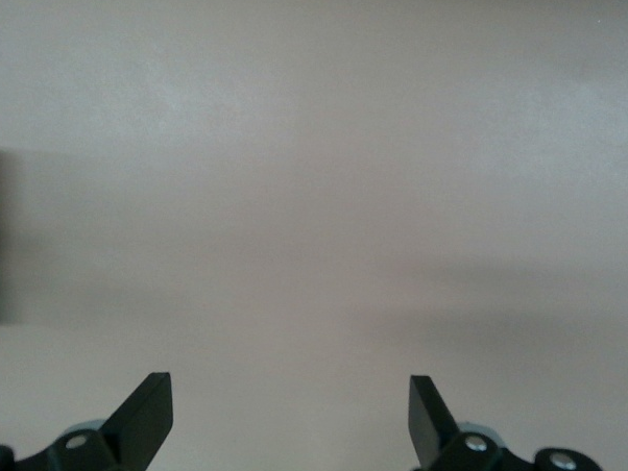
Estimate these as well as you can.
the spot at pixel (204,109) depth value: 21.0 inches
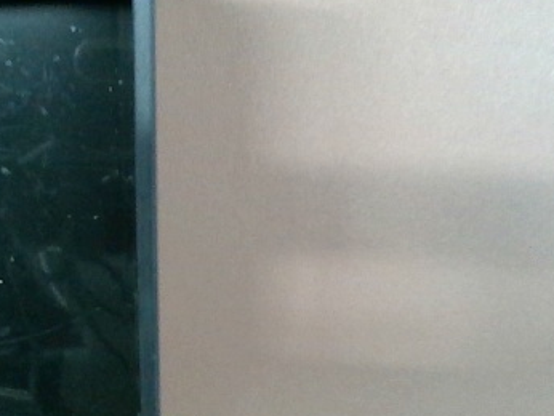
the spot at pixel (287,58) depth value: 8.3 inches
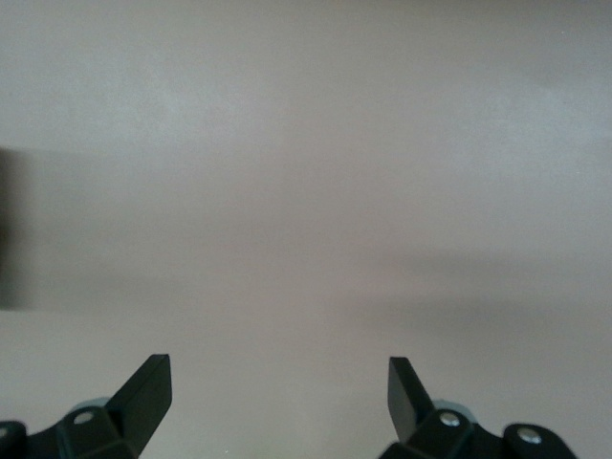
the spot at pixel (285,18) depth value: 19.9 inches
